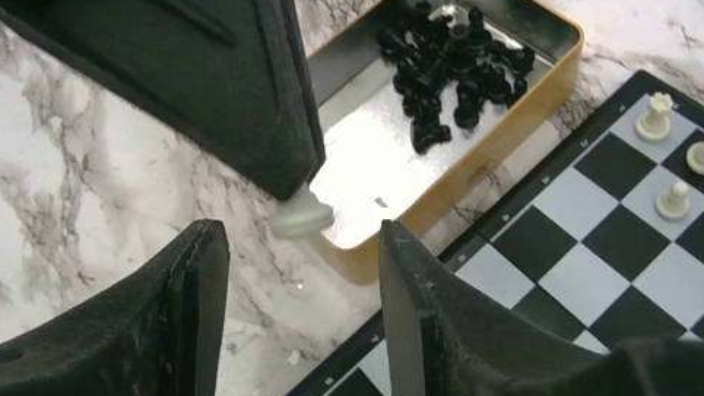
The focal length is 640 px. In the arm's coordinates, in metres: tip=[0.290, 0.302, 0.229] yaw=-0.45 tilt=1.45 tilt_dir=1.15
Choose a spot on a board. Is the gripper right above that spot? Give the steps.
Board: pixel (581, 253)
Going straight down, the gripper lands at: (300, 233)
Error right in the picture ≈ 0.099 m
Error up in the picture ≈ 0.068 m (measured parallel to the ground, though from here the point appears below the landing spot)
Picture right, in the arm's axes = (cos(yaw), sin(yaw)) = (cos(-0.45), sin(-0.45)) = (0.900, -0.435)
Picture up, in the arm's axes = (-sin(yaw), cos(yaw)) = (0.435, 0.900)
Move = error right × picture right + error up × picture up = 0.099 × (0.900, -0.435) + 0.068 × (0.435, 0.900) = (0.119, 0.018) m
Target = tip + move = (0.290, 0.302) + (0.119, 0.018) = (0.409, 0.320) m
Length of the move = √(0.119² + 0.018²) = 0.120 m
Lined up (within 0.02 m)? 0.120 ≥ 0.02, so no
